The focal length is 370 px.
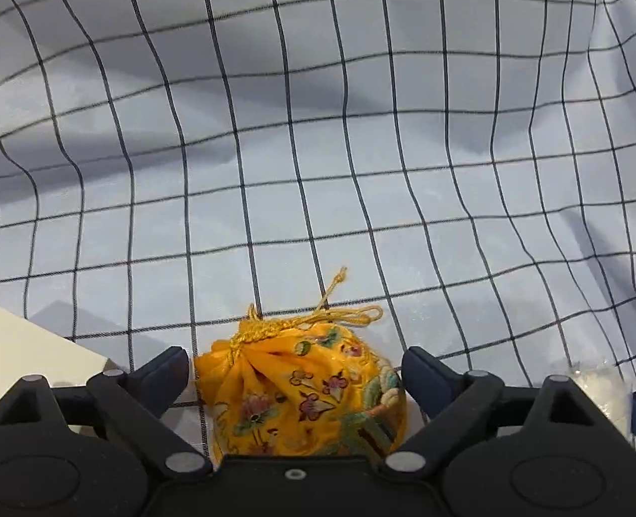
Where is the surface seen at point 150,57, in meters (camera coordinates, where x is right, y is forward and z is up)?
(-0.096, 0.179, 0.119)

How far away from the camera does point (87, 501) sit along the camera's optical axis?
41mm

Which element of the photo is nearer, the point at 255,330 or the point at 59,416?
the point at 59,416

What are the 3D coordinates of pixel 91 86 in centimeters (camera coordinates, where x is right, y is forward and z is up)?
(-13.5, 17.8, 10.6)

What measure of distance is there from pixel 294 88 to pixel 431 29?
0.099 metres

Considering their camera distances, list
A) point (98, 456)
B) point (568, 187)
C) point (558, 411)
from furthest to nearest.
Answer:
point (568, 187)
point (558, 411)
point (98, 456)

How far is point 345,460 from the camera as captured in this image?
0.060 meters

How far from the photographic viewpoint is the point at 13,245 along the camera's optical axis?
0.188 metres

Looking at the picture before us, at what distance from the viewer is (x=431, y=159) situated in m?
0.251

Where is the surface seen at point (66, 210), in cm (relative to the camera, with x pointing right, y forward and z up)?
(-16.7, 20.6, 3.3)

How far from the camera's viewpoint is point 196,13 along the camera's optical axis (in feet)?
0.540

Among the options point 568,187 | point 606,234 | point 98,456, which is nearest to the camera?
point 98,456

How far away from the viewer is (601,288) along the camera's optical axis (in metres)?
0.214

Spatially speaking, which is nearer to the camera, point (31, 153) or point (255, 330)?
point (255, 330)

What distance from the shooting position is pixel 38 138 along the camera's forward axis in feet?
0.556

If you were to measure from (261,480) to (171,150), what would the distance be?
0.716ft

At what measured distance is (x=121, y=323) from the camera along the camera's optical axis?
17.9cm

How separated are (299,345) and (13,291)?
18.6cm

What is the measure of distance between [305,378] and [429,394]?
0.045 meters

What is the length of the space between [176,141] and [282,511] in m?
0.225

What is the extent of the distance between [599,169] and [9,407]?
0.341 meters

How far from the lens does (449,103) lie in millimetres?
234

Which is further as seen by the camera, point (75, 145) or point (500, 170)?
point (500, 170)
